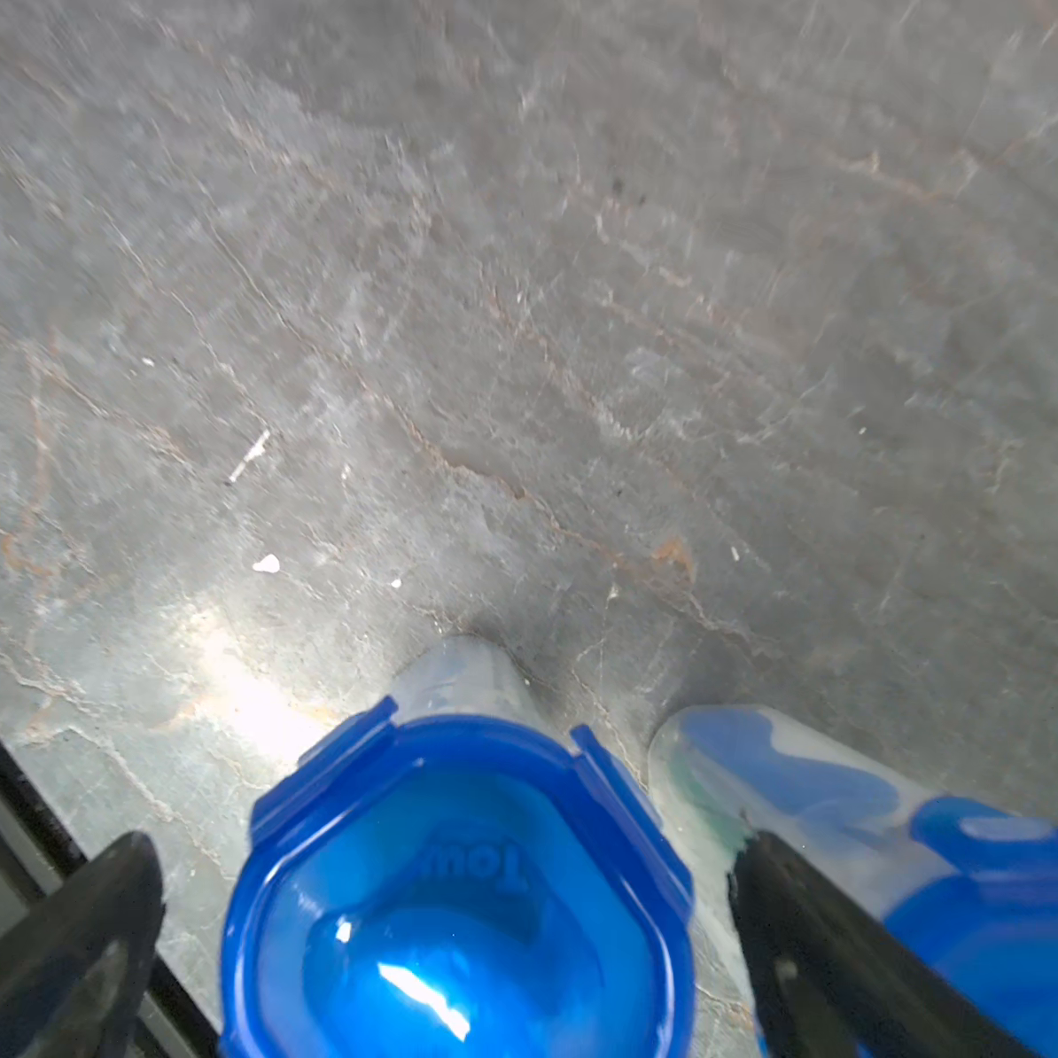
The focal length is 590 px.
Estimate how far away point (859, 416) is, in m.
0.25
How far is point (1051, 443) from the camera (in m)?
0.25
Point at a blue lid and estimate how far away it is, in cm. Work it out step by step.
Position in the image: (460, 908)
Endpoints: (239, 878), (689, 878)
Apparent size = 689 - 239 = 450 px
Physical size ≈ 8.3 cm
Depth = focal length × physical size / apparent size = 590 × 8.3 / 450 = 10.9 cm
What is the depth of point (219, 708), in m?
0.25
